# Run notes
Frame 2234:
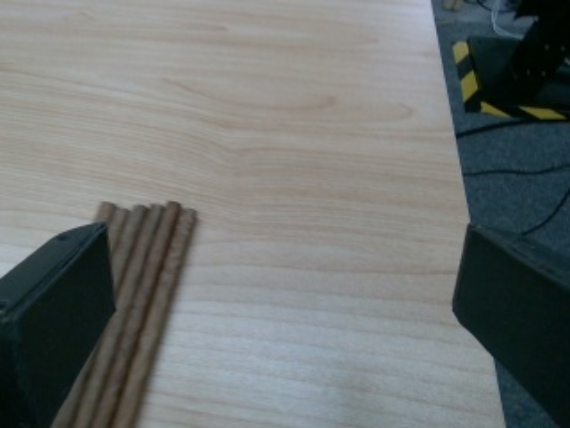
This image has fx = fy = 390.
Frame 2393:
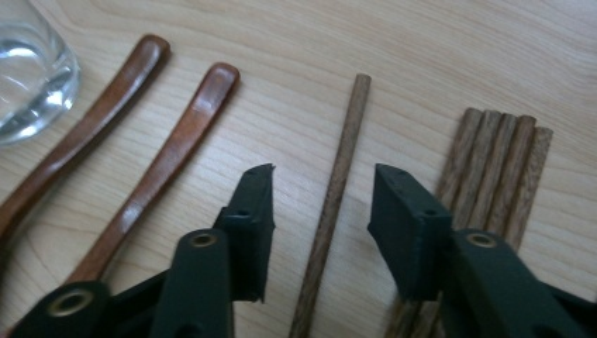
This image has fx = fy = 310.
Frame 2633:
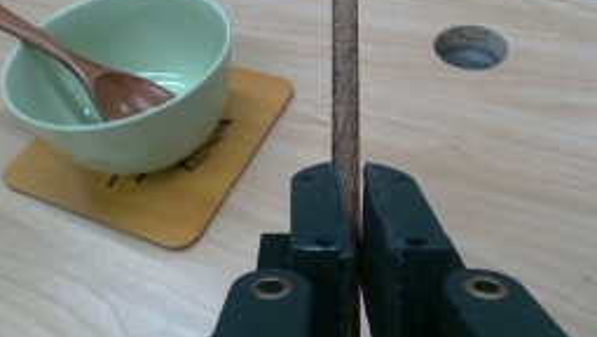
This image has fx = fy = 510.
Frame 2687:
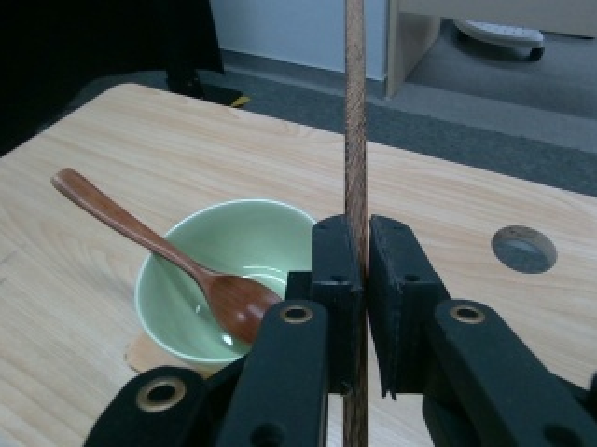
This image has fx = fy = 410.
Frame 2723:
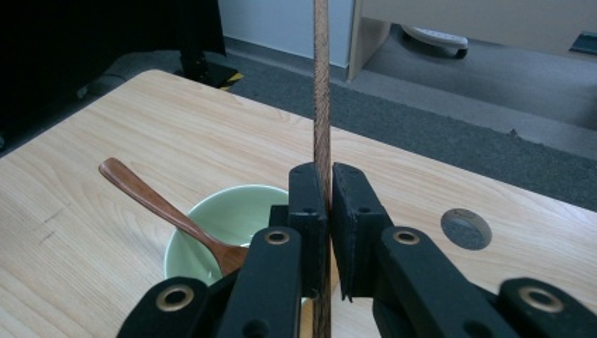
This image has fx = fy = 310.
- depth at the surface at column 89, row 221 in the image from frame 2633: 28.5cm
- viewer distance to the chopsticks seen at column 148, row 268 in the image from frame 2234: 14.9cm
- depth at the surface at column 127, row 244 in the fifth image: 31.2cm
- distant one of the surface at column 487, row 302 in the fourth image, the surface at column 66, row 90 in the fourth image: The surface at column 66, row 90 in the fourth image
